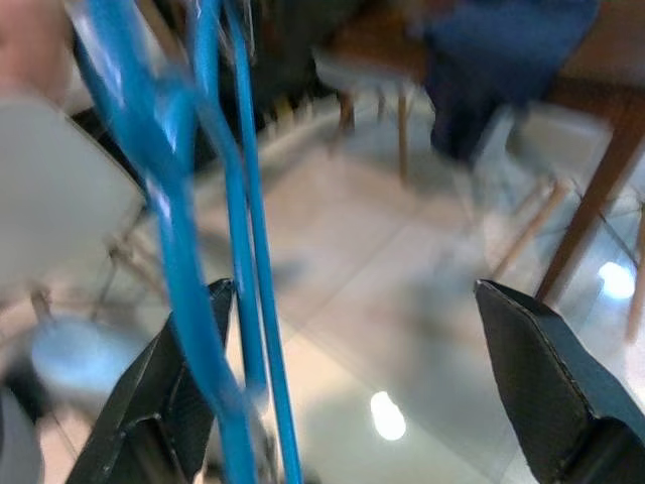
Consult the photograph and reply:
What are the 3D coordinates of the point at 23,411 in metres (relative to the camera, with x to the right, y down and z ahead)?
(-0.260, 0.155, 0.358)

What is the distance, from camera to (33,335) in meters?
0.404

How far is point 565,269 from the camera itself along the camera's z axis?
729mm

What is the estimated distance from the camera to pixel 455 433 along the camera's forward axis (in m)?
0.843

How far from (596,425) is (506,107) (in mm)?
572

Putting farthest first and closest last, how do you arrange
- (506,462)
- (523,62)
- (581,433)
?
(506,462)
(523,62)
(581,433)

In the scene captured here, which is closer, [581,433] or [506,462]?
[581,433]

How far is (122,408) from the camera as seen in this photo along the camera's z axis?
67 mm

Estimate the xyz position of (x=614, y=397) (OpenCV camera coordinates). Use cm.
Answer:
(4.8, 2.7, 6.7)

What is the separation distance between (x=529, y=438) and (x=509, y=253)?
1.003 meters

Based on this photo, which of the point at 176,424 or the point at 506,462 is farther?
the point at 506,462

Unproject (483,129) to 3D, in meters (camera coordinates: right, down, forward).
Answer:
(0.246, -0.160, 0.622)

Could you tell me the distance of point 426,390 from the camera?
2.979ft

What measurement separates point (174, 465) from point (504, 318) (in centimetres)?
7.5

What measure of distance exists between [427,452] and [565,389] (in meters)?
0.880

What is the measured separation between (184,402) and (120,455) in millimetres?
13

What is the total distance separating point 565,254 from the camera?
2.324 ft

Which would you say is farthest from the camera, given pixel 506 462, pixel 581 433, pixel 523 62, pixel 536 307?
pixel 506 462

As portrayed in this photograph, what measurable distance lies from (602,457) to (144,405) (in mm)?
75

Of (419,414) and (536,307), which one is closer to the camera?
(536,307)

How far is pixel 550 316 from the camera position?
3.38 inches

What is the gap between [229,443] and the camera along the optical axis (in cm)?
7.4

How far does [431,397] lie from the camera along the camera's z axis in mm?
896
